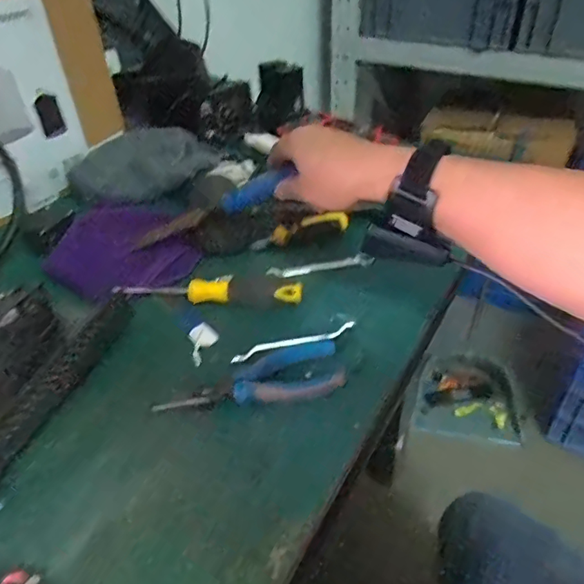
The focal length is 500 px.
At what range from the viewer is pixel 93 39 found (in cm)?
67.3

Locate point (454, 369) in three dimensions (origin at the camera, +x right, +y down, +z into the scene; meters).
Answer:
(0.485, 0.232, 1.483)

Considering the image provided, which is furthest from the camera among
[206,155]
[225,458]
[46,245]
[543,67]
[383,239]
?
[543,67]

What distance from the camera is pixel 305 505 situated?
13.51 inches

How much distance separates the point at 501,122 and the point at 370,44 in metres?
0.470

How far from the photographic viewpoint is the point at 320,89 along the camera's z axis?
180.0 cm

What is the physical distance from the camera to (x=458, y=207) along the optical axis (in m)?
0.359

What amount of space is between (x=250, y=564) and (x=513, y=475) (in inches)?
49.64

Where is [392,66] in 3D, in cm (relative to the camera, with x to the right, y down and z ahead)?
(32.7, -73.6, 162.0)

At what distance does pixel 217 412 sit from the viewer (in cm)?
40.0

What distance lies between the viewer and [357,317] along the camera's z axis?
0.477 metres

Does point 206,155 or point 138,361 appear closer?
point 138,361

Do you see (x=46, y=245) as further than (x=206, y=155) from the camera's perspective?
No

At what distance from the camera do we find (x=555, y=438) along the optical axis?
4.175 feet

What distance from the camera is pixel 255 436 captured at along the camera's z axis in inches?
14.97

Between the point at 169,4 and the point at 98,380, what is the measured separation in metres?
0.791

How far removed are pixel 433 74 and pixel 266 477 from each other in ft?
5.142

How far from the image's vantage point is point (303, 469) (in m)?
0.359

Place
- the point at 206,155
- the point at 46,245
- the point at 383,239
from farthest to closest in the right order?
the point at 206,155
the point at 46,245
the point at 383,239

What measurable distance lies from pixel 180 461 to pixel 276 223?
30.3 centimetres

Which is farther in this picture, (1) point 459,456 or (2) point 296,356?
(1) point 459,456

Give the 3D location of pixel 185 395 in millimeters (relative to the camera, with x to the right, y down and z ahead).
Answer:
(-89, 87, 416)

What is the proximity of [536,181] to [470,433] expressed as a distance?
115.4 cm
